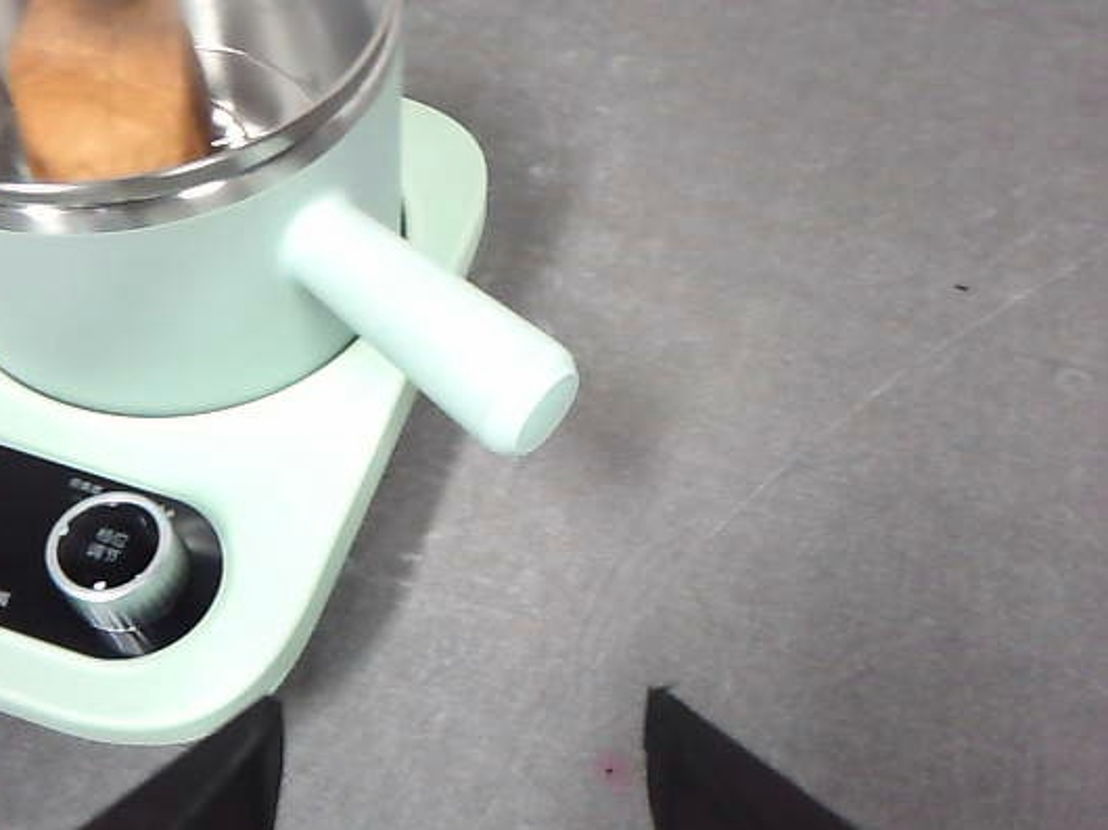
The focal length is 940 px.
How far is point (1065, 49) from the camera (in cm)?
49.5
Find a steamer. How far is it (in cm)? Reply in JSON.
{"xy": [153, 293], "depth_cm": 24.8}
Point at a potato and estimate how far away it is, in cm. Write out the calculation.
Pixel: (103, 95)
Opposite edges: (11, 91), (201, 91)
Apparent size = 201 - 11 = 190 px
Physical size ≈ 4.9 cm
Depth = focal length · physical size / apparent size = 940 · 4.9 / 190 = 24.2 cm
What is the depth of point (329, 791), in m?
0.30
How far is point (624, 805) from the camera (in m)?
0.30
